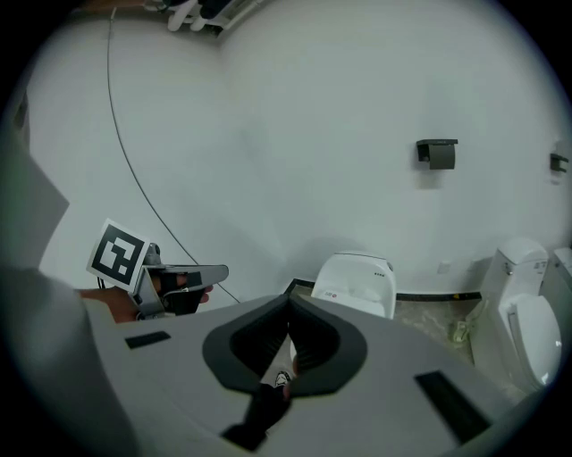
In this image, the depth of the spot at (274, 261) is roughly 114.1 cm.
Seen from the camera, the spot at (268, 188) lies at a depth of 98.9 cm.
The range offset of the spot at (264, 241) beyond the spot at (192, 176) is 44.2 cm.
Relative to the camera, the spot at (382, 236) sits at a depth of 71.9 cm.
Measured in 3D, the distance from the spot at (192, 176) to the spot at (268, 188) is 52.7 cm.
